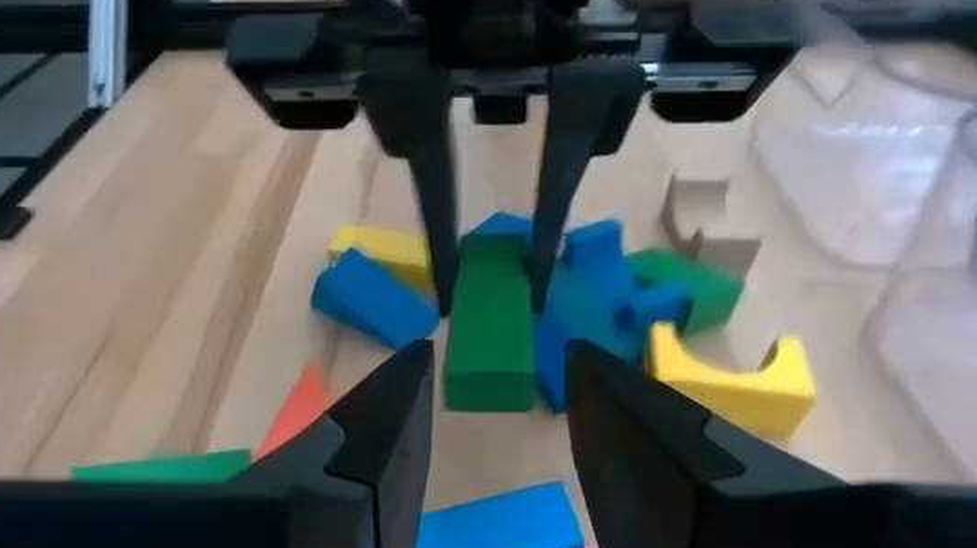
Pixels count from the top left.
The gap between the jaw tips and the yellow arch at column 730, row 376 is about 6.4 inches.
